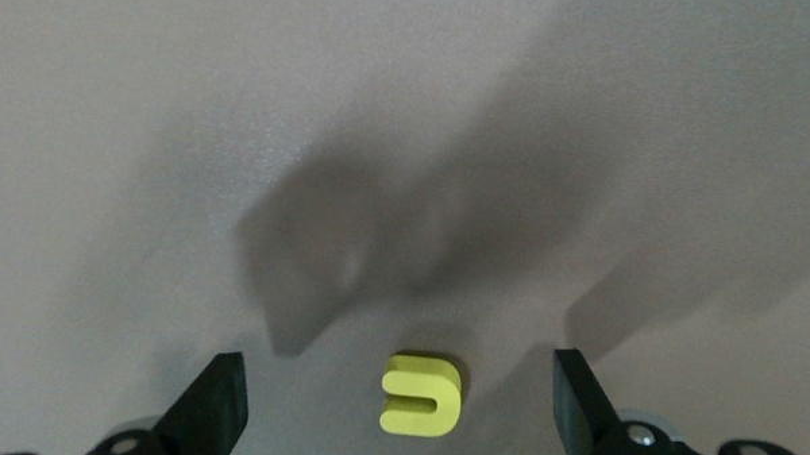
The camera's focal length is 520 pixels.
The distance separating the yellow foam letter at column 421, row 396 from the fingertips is 0.5 inches.
